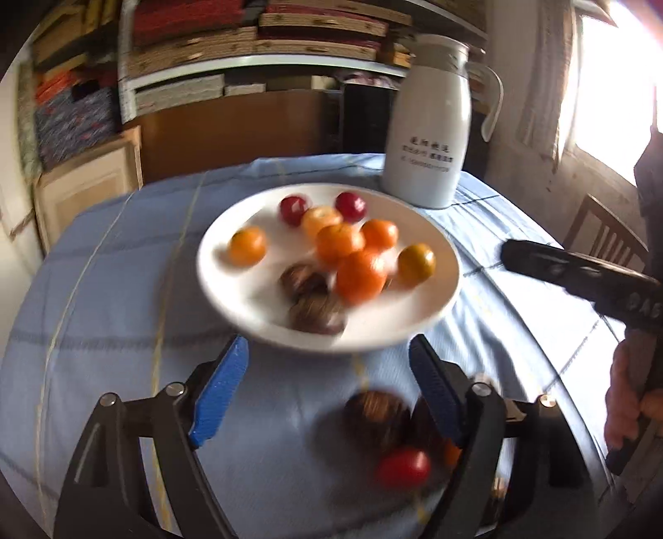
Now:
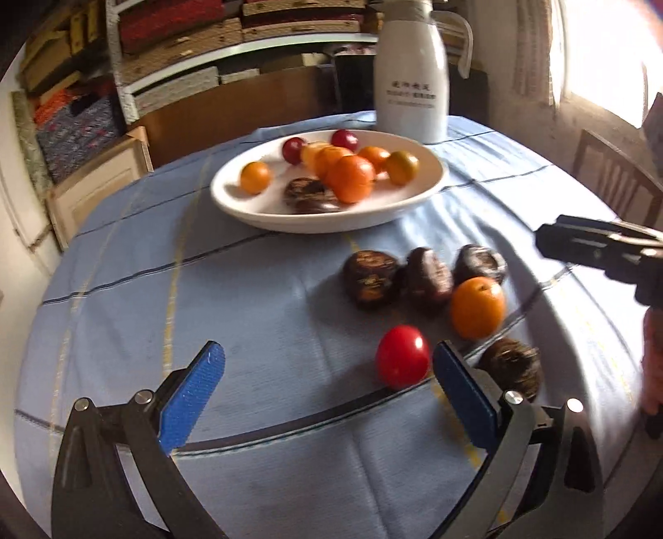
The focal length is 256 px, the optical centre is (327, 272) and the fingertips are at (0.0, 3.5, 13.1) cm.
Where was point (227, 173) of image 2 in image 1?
[216, 234]
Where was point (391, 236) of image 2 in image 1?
[400, 363]
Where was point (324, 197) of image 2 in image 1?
[327, 304]
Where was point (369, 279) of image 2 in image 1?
[375, 429]
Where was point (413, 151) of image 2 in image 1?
[429, 242]
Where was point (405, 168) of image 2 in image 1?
[420, 267]
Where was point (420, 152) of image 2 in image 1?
[436, 243]
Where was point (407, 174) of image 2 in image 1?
[421, 274]
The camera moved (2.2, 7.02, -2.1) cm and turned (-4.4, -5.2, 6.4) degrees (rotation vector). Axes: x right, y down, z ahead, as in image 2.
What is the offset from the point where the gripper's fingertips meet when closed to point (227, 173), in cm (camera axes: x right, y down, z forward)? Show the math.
Same point in image 1: (216, 234)
Lens distortion: too large to triangulate
Depth ≈ 27.1 cm
Right of the camera ≈ -12.0 cm
Down from the camera ≈ -11.8 cm
Offset = (right, down, depth) − fingertips = (-12.0, -11.8, 27.1) − (0.0, 3.5, 13.1) = (-12.0, -15.3, 14.0) cm
Would the fingertips close on that exact spot? no
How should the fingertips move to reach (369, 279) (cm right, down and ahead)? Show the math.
Same point in image 1: (375, 429)
Lens distortion: too large to triangulate
Depth ≈ 14.9 cm
Right of the camera = (x − centre x) × depth ÷ focal length = (369 − 327) × 14.9 ÷ 256 = 2.4 cm
Down from the camera = (y − centre y) × depth ÷ focal length = (279 − 272) × 14.9 ÷ 256 = 0.4 cm
Offset = (right, down, depth) − fingertips = (2.4, 0.4, 14.9) − (0.0, 3.5, 13.1) = (2.4, -3.1, 1.8) cm
Would the fingertips close on that exact spot? no
